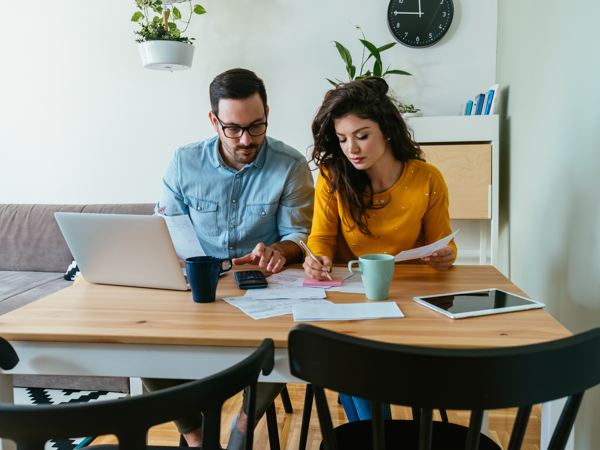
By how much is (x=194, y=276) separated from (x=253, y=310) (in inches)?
6.2

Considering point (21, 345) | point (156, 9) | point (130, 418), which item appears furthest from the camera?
point (156, 9)

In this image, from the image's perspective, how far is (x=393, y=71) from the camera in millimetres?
2571

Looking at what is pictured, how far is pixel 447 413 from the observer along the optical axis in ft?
6.08

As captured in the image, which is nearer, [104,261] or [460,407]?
[460,407]

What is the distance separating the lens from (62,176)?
3.10 meters

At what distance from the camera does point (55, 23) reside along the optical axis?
299cm

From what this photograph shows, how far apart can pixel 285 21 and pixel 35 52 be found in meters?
1.65

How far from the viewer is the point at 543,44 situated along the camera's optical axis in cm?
188

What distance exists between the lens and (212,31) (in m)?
2.93

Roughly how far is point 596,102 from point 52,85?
3.06 metres

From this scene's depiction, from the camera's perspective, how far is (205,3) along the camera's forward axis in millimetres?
2905

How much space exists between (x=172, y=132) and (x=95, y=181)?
0.63 metres

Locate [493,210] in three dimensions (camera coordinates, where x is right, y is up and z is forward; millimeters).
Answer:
(1037, 78, 2497)

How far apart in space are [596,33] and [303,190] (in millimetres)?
1032

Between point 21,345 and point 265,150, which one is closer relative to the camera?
point 21,345

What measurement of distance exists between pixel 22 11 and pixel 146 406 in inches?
133

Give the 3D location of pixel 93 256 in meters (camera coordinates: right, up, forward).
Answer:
(-0.52, -0.08, 1.16)

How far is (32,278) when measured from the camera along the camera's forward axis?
8.09 feet

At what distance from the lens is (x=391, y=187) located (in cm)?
154

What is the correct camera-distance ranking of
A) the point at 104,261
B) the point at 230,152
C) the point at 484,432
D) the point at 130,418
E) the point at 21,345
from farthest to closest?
the point at 230,152 → the point at 484,432 → the point at 104,261 → the point at 21,345 → the point at 130,418

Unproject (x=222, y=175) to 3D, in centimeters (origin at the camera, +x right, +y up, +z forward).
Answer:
(-29, 18, 171)
